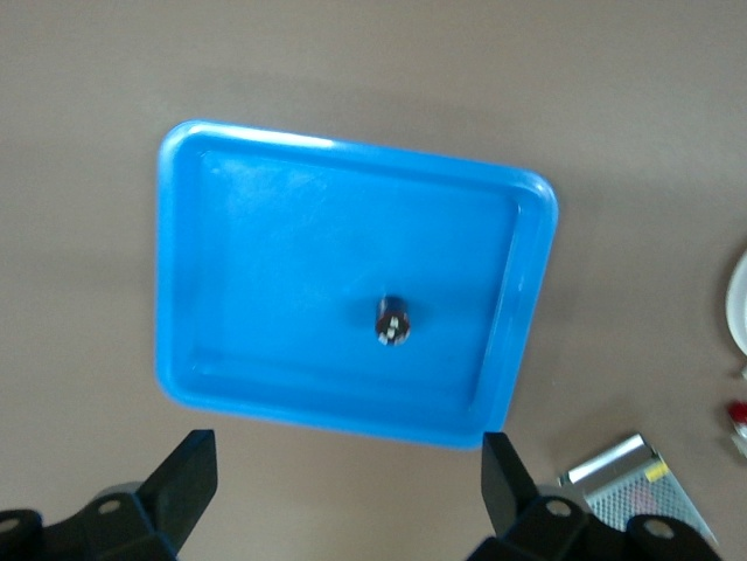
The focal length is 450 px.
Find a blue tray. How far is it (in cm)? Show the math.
Pixel: (234, 234)
Endpoints: (157, 258), (533, 315)
Span in the image = √((533 - 157)² + (315 - 258)²) = 380 px
Actual span ≈ 33.2 cm
Distance from the camera = focal length · actual span / span in the image = 450 · 33.2 / 380 = 39.3 cm
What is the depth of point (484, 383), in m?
0.435
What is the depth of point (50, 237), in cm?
41.0
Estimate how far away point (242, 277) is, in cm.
42.0
